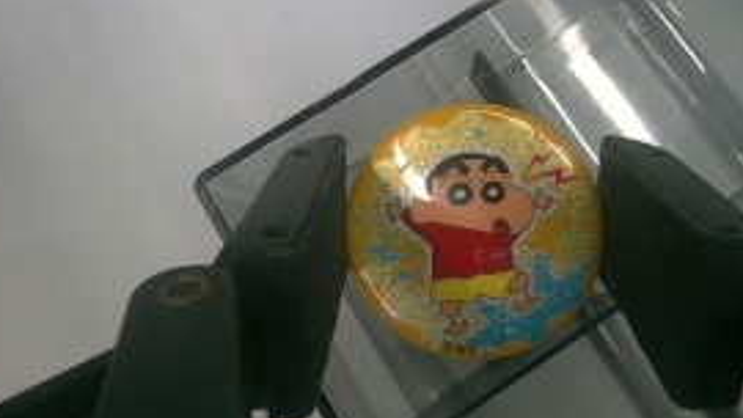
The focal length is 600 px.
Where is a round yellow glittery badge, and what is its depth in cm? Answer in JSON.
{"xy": [471, 199], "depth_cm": 8.5}
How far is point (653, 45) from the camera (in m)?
0.15
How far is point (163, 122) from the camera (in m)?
0.16
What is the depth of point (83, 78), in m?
0.16
